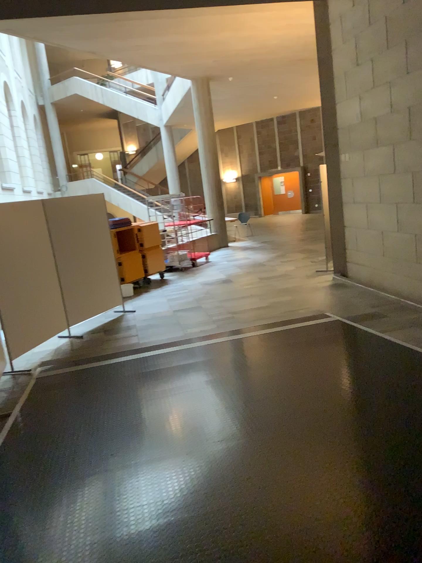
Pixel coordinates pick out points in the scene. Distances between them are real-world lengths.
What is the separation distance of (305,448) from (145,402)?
5.00ft

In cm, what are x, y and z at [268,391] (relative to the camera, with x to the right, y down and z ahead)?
(44, 88, 368)

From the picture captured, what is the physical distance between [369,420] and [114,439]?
1711 mm

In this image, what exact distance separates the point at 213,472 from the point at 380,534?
0.95 meters

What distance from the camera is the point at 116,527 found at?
2273 mm

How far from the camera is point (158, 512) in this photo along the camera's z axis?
2344mm

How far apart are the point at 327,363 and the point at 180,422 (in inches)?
60.6

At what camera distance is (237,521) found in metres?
2.19

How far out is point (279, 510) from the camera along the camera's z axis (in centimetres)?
222

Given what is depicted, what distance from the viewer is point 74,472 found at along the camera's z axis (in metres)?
2.85

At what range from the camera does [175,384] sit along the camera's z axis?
4.11 meters

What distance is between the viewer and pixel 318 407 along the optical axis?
3.29 meters

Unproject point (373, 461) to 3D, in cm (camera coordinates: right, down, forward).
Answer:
(88, 99, 254)

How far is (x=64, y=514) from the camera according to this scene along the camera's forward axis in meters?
2.44

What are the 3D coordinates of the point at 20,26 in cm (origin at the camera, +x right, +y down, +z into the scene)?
(-135, -178, 327)

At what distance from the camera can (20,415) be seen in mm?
4086
